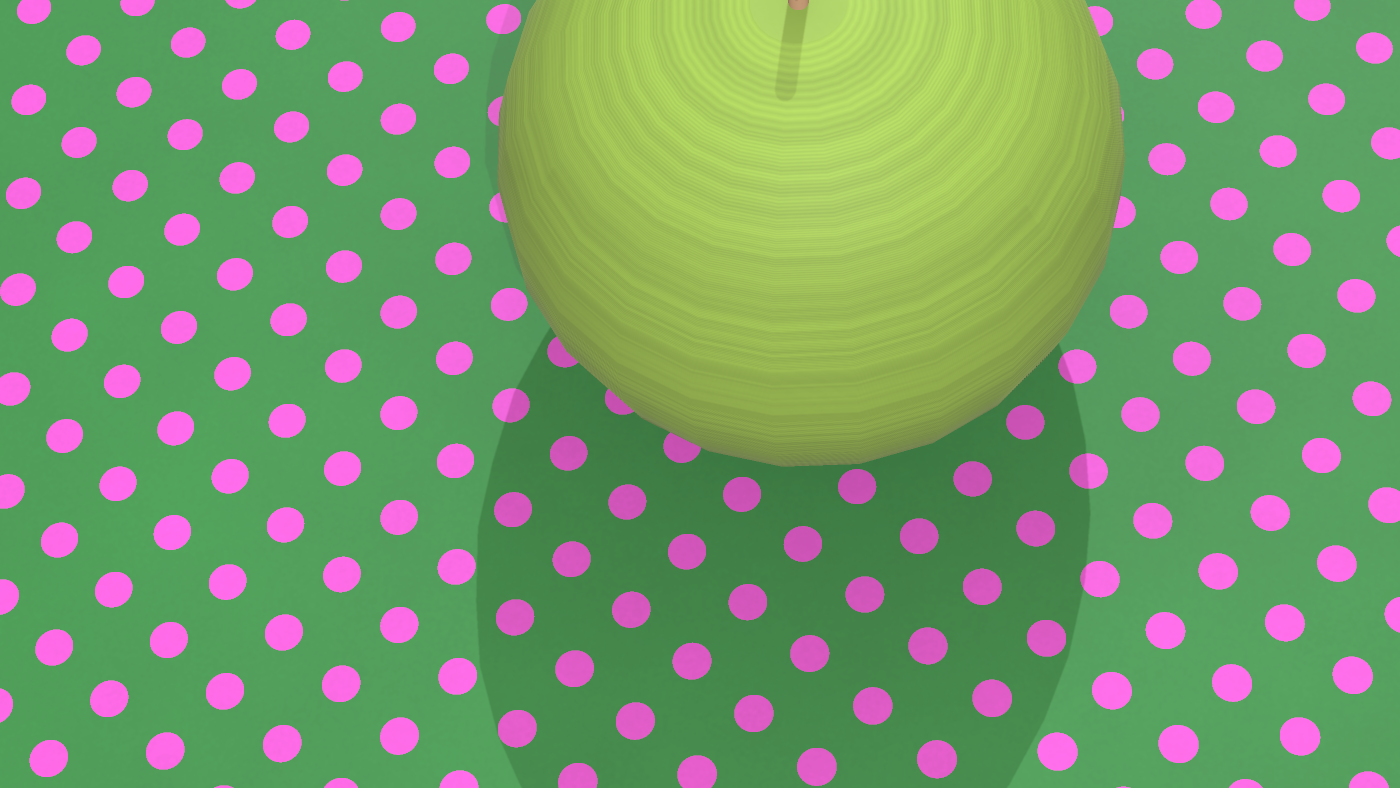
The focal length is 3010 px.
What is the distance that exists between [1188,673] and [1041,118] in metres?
0.082

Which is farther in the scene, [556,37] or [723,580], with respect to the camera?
[723,580]

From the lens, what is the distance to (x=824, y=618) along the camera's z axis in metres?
0.405

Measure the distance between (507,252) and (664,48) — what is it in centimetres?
7.9

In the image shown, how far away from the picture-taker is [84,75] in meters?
0.448

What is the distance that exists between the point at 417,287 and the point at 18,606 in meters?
0.071

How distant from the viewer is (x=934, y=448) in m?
0.414

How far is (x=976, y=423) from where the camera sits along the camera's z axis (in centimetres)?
41.5

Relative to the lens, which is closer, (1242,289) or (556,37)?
(556,37)

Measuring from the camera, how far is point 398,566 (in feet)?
1.352

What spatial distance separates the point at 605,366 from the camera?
0.379 meters

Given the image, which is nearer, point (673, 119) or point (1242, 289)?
point (673, 119)

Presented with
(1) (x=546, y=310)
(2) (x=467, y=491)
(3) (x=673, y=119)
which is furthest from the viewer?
(2) (x=467, y=491)

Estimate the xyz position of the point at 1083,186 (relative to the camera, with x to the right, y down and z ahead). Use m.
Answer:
(0.047, -0.025, 0.369)

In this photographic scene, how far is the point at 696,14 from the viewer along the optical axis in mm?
360

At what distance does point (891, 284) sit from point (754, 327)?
0.017 metres

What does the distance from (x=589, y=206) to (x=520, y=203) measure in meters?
0.016

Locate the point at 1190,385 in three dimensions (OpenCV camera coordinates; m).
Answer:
(0.068, -0.001, 0.415)

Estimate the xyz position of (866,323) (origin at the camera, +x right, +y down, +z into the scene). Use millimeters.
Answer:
(20, -8, 359)

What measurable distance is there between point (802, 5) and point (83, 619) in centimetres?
13.5

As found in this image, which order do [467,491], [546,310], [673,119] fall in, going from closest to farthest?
[673,119] < [546,310] < [467,491]

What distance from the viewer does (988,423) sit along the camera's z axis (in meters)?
0.415

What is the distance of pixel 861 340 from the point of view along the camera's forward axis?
0.360 m
